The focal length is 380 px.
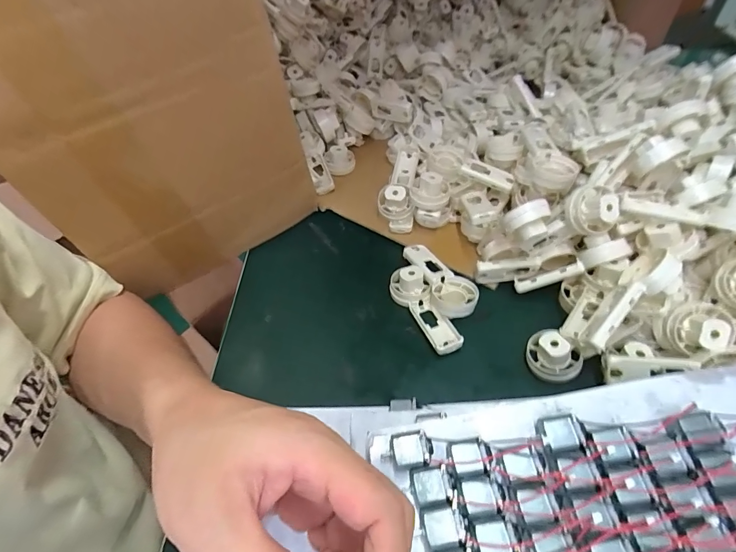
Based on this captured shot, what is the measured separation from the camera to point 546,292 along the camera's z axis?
1.135ft

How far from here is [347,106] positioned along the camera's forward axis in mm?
498

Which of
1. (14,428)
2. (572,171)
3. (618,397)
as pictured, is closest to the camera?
(14,428)

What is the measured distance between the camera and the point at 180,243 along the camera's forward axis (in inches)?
14.04

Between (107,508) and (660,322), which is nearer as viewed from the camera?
(107,508)

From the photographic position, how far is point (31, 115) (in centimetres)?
24.4

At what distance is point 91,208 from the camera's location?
0.977 feet

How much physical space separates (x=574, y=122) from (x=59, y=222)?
47.6 cm

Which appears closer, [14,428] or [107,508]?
[14,428]

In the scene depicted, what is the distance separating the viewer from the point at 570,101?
41.0 cm

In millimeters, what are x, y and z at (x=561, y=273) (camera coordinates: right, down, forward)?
(165, -2, 324)

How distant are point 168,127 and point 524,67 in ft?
1.720

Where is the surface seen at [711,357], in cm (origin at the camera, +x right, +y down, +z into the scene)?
(23.7, 5.6, 26.2)

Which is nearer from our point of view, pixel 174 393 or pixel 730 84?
pixel 174 393

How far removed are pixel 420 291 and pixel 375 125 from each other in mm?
282

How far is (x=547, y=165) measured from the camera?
0.359m

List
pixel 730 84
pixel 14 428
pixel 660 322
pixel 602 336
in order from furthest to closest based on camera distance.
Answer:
pixel 730 84, pixel 660 322, pixel 602 336, pixel 14 428

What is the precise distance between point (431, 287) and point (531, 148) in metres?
0.174

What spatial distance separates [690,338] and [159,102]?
1.399 feet

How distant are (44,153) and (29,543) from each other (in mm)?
238

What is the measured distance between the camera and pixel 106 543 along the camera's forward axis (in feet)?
0.826

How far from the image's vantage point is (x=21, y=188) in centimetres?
27.0

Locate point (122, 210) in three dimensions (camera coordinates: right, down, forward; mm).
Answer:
(-201, -54, 310)
